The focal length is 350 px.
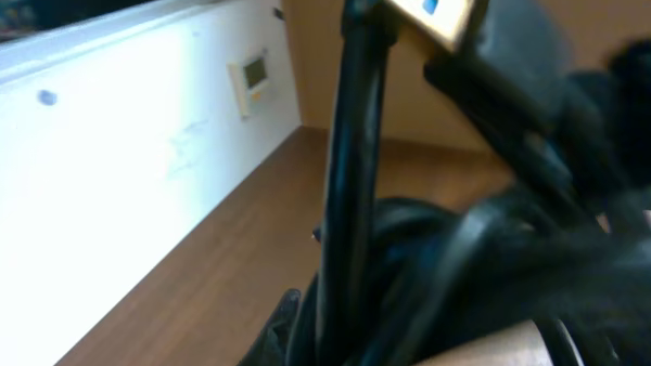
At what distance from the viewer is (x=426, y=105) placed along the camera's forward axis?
0.850m

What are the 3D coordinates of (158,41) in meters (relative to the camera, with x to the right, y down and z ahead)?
(-0.272, -0.231, 0.576)

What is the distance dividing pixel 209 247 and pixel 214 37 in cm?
40.5

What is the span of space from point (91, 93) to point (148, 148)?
0.403ft

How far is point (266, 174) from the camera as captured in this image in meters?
0.854

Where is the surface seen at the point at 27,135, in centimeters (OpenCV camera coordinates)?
(-36.7, -5.8, 43.5)

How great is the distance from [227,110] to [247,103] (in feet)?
0.219

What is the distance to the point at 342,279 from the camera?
0.223 feet

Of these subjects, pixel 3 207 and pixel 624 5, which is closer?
pixel 3 207

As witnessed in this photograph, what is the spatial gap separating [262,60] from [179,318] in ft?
1.874

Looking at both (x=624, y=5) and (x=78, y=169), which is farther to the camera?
(x=624, y=5)

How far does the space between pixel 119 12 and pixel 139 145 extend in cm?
21.1

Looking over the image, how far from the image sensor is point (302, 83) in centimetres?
96.9

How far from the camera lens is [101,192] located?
0.532 metres

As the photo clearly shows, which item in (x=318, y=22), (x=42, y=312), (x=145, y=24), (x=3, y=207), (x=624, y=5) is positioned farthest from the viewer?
(x=318, y=22)

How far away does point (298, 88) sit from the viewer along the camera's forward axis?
0.983 metres

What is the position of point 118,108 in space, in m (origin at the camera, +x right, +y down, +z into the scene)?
(-0.313, -0.113, 0.535)

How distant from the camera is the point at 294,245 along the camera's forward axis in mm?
657

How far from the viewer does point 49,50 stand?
459 mm

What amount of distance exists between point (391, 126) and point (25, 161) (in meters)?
0.737

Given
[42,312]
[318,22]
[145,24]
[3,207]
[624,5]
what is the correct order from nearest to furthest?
[3,207]
[42,312]
[145,24]
[624,5]
[318,22]

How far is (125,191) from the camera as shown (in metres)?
0.567

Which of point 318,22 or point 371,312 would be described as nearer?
point 371,312
